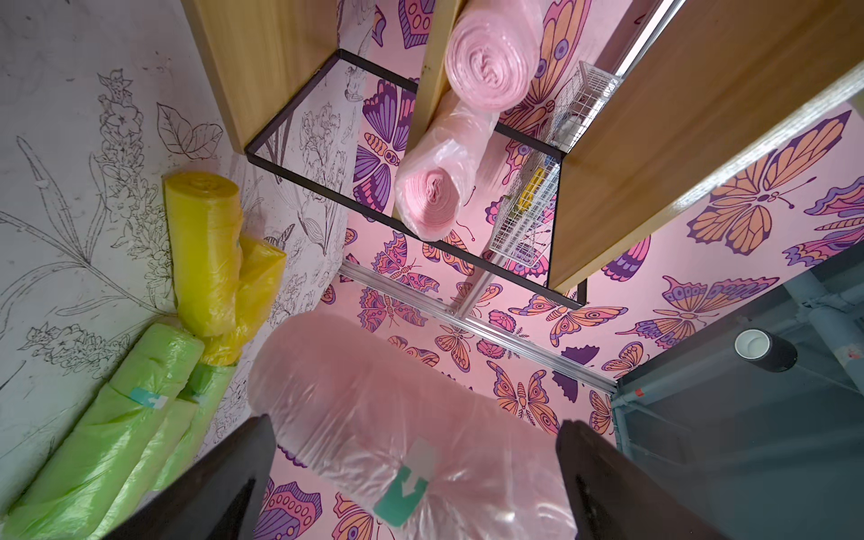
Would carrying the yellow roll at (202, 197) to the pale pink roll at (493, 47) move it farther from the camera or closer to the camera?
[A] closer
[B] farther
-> [A] closer
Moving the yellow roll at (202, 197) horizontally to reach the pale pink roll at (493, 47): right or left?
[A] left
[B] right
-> [B] right
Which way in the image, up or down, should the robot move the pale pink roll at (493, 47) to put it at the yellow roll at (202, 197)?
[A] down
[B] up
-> [A] down
